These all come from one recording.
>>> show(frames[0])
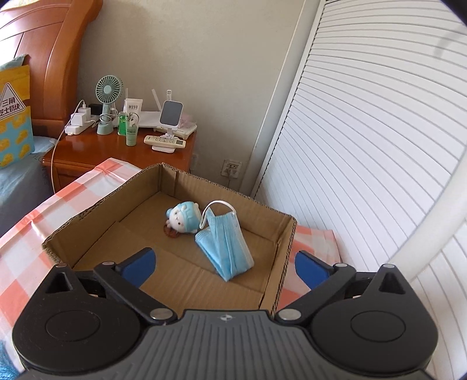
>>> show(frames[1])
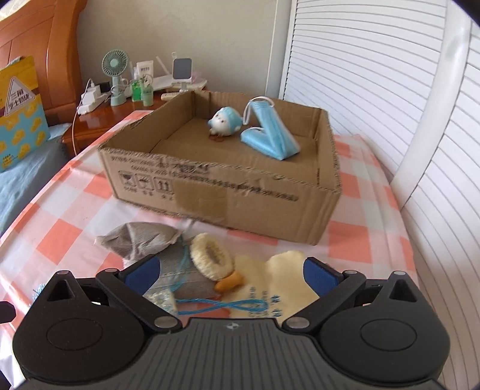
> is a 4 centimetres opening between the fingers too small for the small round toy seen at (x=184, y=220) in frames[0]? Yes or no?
Yes
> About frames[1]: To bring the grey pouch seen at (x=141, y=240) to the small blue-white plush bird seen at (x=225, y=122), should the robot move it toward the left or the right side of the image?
Right
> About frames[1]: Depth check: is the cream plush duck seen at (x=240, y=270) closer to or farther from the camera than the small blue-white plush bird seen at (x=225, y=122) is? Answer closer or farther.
Closer
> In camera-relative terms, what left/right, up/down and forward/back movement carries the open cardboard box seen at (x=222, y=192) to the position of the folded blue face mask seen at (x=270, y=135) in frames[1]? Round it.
Right 6 centimetres, up 9 centimetres, forward 9 centimetres
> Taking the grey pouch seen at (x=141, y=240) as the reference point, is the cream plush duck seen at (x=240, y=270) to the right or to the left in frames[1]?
Right
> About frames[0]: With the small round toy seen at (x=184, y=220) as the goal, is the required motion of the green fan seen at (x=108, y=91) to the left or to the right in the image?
Right
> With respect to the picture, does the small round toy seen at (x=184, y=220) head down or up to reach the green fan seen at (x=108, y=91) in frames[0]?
Up
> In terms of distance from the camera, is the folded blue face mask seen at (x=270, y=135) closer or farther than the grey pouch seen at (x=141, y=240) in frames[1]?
Farther
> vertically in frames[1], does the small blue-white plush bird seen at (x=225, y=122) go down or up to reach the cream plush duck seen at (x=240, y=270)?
Down
